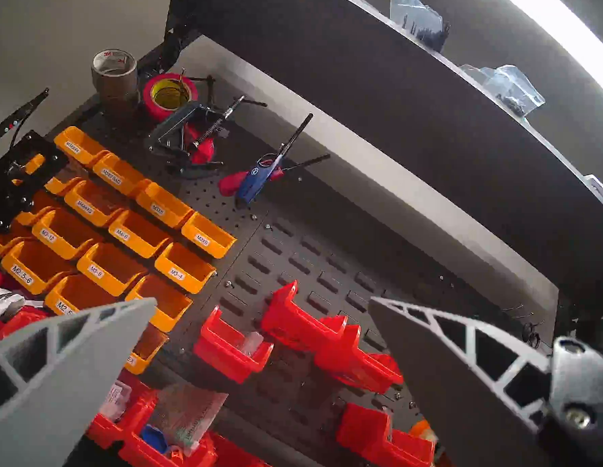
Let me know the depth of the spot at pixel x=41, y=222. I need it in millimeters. 481 mm
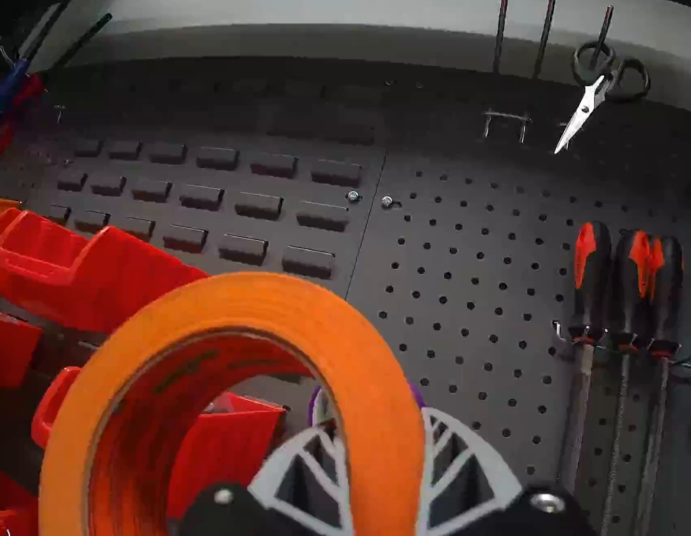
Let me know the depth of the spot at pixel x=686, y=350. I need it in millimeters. 285 mm
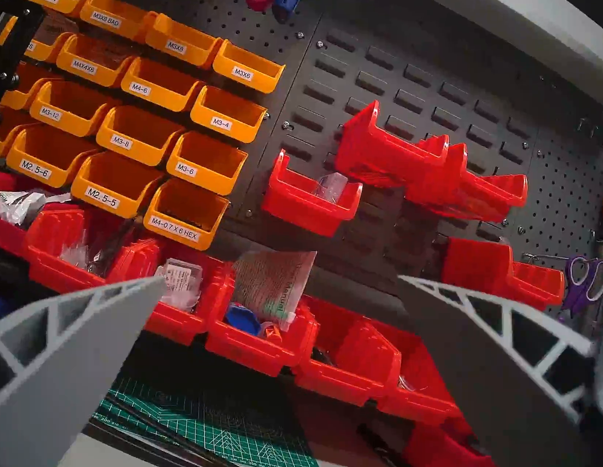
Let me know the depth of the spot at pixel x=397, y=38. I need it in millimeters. 572 mm
